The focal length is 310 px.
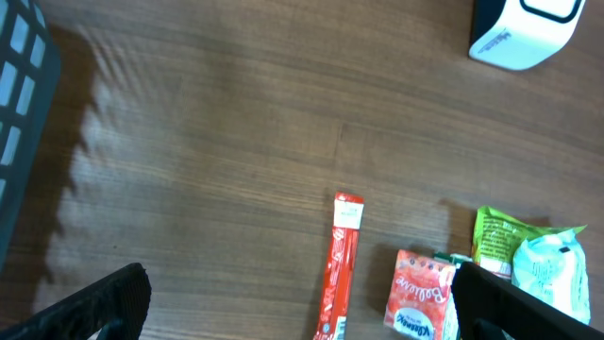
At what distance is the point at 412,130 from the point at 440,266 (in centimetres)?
14.5

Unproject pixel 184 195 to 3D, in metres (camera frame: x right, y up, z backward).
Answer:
(-0.108, -0.022, -0.279)

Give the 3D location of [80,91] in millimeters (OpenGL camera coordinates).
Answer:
(-197, 71, -269)

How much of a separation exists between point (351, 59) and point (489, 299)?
295 millimetres

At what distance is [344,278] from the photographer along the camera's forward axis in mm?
294

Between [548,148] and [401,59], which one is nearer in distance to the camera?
[401,59]

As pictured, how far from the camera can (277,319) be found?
11.20 inches

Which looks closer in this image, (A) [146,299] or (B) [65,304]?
(B) [65,304]

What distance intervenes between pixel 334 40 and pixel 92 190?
0.901 ft

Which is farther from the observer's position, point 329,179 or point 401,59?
point 401,59

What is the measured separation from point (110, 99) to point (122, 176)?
2.77 inches

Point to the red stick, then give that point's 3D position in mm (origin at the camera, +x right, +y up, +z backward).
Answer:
(341, 269), at (37, -94, -293)

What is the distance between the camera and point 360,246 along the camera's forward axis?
310 mm

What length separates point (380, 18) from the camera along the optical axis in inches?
13.51

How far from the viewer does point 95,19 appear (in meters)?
0.28

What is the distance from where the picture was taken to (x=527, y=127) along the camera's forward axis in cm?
37.2

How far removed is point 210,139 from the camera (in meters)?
0.29

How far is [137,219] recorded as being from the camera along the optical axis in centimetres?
26.8
